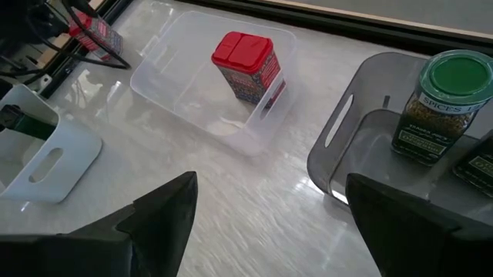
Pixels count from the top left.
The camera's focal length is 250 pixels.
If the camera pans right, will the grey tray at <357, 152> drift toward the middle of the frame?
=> yes
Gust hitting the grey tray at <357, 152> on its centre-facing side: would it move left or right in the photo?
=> right
